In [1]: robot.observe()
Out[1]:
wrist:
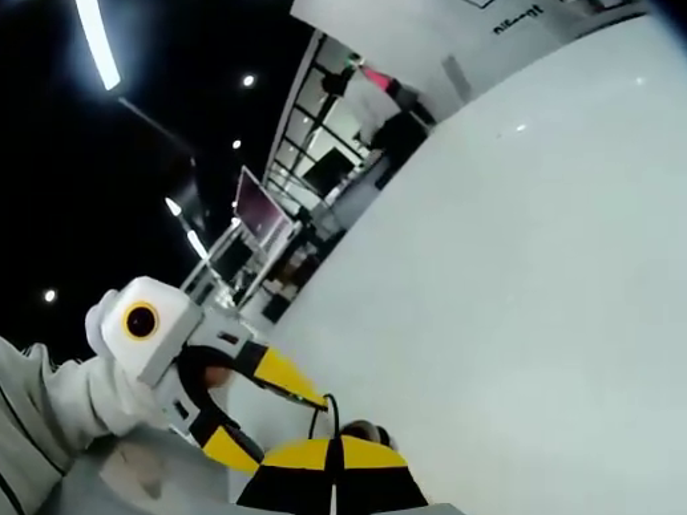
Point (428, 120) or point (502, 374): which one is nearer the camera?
point (502, 374)
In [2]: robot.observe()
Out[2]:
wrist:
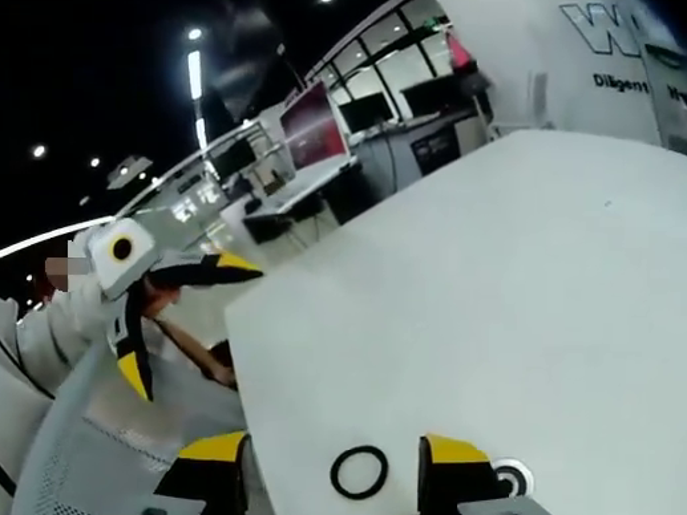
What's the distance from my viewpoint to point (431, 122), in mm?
1960 millimetres
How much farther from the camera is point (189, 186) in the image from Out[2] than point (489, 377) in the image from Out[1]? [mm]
4908 millimetres
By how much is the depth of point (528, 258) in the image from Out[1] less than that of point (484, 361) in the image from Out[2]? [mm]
54 millimetres
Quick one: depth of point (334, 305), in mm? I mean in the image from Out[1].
396 millimetres
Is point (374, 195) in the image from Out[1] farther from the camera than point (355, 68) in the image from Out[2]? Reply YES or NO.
NO
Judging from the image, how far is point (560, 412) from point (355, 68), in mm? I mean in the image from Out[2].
4985 millimetres
